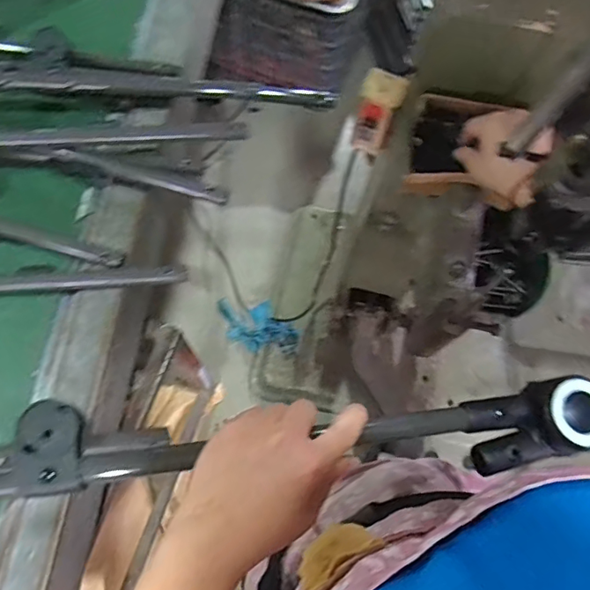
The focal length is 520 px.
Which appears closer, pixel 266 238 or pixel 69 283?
pixel 69 283

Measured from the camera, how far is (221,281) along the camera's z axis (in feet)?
4.862

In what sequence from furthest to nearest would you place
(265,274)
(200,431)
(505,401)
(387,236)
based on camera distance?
1. (265,274)
2. (200,431)
3. (387,236)
4. (505,401)

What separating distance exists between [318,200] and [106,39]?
874mm

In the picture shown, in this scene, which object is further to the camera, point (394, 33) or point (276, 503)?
point (394, 33)

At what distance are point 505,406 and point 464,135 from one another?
29.2cm

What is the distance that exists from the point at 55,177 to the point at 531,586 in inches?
24.23

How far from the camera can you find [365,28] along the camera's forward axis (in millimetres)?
1687

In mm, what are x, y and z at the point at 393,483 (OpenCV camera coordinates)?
(81, 156, 426)

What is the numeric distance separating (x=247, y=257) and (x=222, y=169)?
289 millimetres

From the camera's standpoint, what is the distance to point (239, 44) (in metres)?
1.533

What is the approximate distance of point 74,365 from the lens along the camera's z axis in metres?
0.535

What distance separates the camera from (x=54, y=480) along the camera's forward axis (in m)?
0.336

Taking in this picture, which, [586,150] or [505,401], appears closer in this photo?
[586,150]

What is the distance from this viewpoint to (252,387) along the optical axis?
4.523ft

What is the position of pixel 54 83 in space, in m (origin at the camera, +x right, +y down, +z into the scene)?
(-0.285, -0.251, 0.612)

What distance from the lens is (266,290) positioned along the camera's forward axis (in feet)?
4.809

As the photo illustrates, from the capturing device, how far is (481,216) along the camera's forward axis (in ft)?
1.778

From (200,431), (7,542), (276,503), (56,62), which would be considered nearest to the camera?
(276,503)

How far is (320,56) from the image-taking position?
4.888ft

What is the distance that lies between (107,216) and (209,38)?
0.353 meters

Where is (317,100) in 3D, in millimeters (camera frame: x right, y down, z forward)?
(29, -252, 671)

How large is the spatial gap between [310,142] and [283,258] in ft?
1.425
